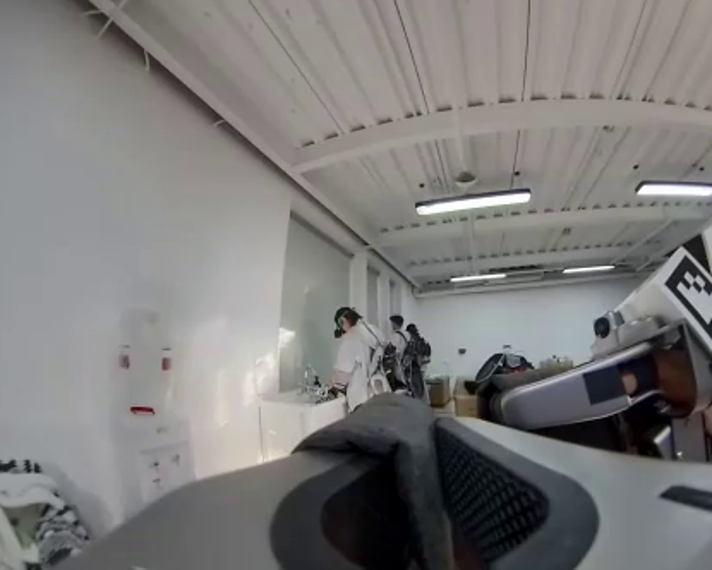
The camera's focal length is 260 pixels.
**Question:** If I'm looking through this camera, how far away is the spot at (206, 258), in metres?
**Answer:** 1.646

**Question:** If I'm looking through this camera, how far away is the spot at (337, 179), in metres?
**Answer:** 2.675

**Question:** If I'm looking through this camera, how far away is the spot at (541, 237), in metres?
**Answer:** 3.418

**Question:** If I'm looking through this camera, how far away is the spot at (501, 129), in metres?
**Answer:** 1.501

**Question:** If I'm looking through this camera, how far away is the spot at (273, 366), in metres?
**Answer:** 2.054

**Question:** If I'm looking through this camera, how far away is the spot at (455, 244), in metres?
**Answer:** 3.913

